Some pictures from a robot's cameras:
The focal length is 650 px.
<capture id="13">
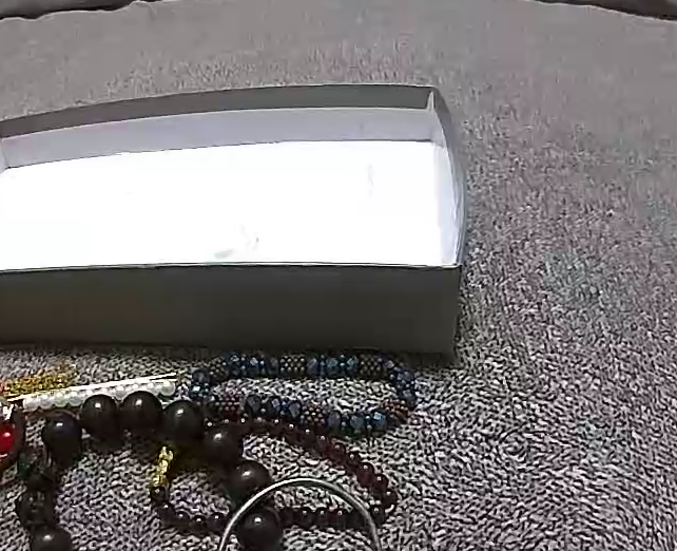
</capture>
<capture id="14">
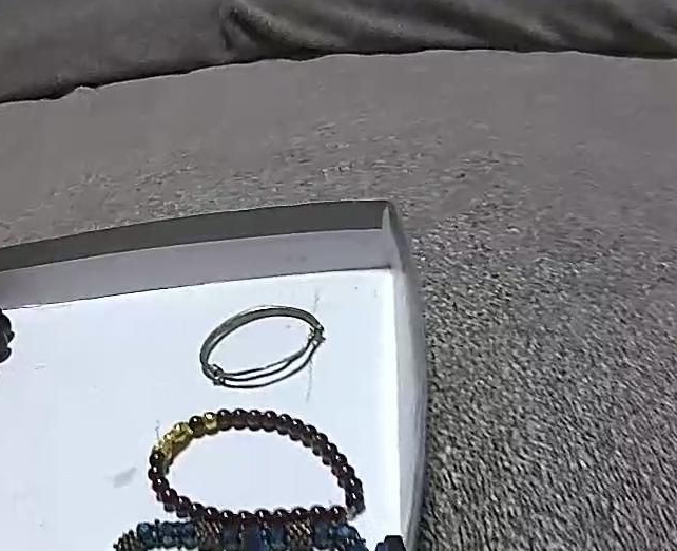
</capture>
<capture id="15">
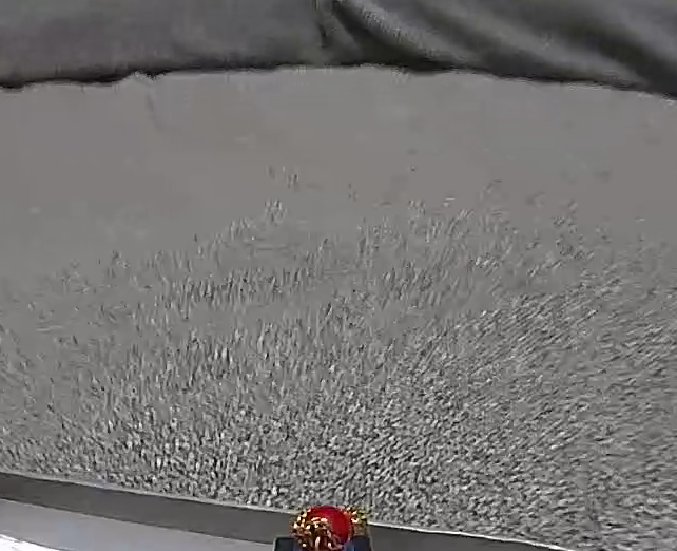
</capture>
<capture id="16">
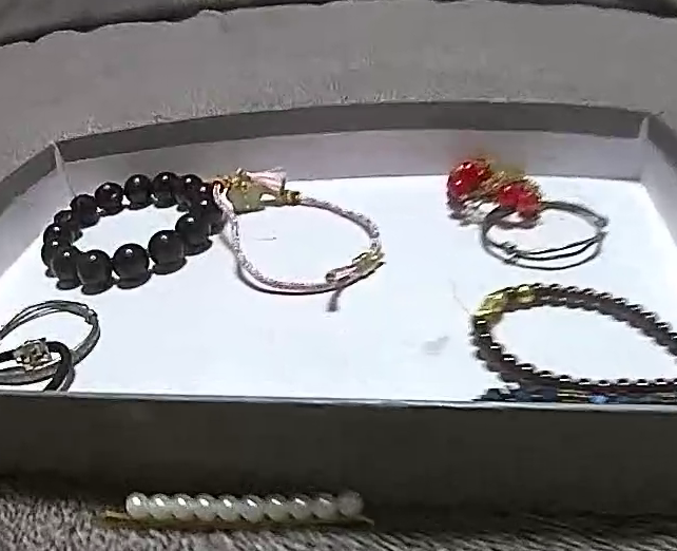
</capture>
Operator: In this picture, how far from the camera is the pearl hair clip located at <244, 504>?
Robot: Around 14.0 centimetres
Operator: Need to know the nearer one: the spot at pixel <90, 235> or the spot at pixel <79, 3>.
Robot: The spot at pixel <90, 235>
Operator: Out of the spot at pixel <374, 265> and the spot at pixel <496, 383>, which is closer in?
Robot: The spot at pixel <496, 383>
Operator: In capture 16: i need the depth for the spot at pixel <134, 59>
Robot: Around 60.3 centimetres
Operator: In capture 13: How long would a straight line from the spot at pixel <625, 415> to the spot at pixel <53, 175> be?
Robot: Around 35.0 centimetres
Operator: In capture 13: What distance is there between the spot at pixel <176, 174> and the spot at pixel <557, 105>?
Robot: Around 26.4 centimetres
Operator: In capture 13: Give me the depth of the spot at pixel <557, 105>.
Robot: Around 43.6 centimetres
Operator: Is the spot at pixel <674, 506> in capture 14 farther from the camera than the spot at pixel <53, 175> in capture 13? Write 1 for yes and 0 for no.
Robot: 0
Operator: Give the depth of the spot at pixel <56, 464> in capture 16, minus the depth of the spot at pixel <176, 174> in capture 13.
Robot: -21.5 centimetres
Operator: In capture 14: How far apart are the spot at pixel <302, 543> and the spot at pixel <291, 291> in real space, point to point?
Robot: Around 14.0 centimetres
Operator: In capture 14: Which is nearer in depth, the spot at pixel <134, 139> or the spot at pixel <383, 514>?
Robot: The spot at pixel <383, 514>
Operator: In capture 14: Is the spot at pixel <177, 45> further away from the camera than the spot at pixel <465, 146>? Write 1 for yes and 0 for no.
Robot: 1
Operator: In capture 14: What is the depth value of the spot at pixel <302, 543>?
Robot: Around 17.5 centimetres
